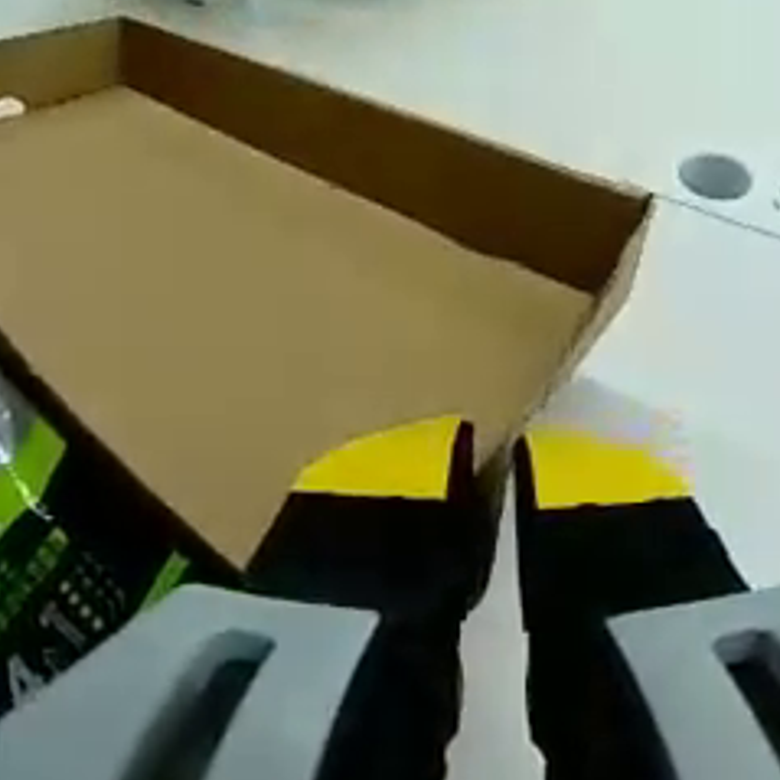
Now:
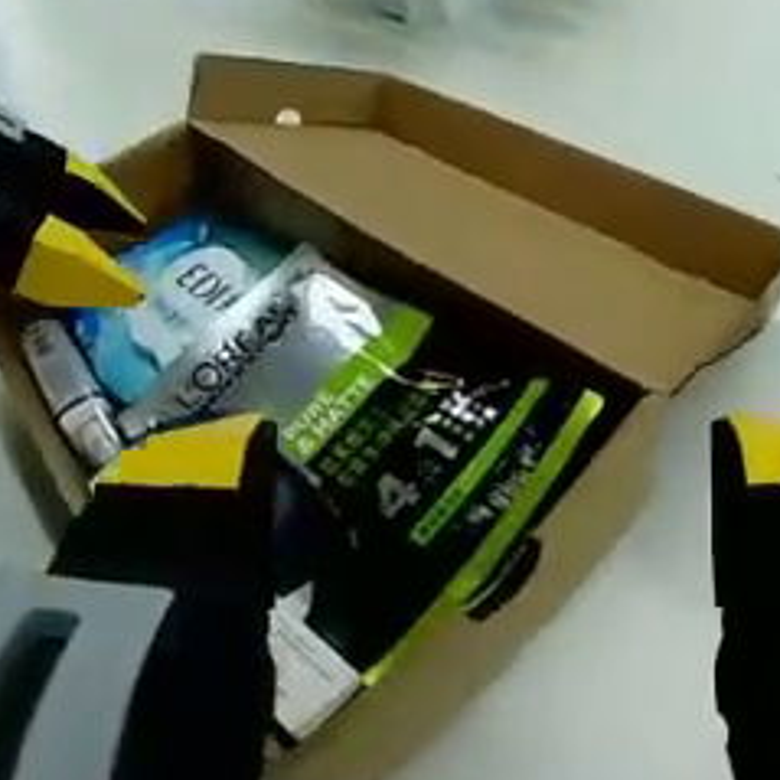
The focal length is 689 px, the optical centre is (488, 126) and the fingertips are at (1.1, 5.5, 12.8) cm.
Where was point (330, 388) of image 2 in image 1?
out of view
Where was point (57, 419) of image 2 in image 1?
out of view
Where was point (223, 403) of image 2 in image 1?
out of view
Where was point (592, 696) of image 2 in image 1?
out of view
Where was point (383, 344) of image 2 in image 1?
[20, 467]
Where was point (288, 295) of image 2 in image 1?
out of view
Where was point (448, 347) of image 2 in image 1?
[82, 485]
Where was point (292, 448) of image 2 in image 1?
out of view
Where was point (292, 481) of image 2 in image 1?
out of view
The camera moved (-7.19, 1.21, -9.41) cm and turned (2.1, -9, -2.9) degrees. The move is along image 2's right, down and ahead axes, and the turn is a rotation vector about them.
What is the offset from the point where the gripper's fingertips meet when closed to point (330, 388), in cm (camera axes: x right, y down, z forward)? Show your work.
Same point in image 1: out of view, so can't triangulate
Estimated depth ≈ 23.4 cm
Right of the camera ≈ -5.8 cm
Down from the camera ≈ 9.6 cm
From the fingertips = (right, down, depth) - fingertips = (-5.8, 9.6, 23.4) - (1.1, 5.5, 12.8) = (-6.9, 4.1, 10.6) cm
If I closed now, would that point be between the fingertips? no
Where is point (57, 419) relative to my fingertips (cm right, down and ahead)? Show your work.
Same point in image 1: out of view, so can't triangulate
Estimated depth ≈ 24.6 cm
Right of the camera ≈ -19.5 cm
Down from the camera ≈ 13.3 cm
From the fingertips = (right, down, depth) - fingertips = (-19.5, 13.3, 24.6) - (1.1, 5.5, 12.8) = (-20.6, 7.8, 11.8) cm
If I closed now, would that point be between the fingertips? no
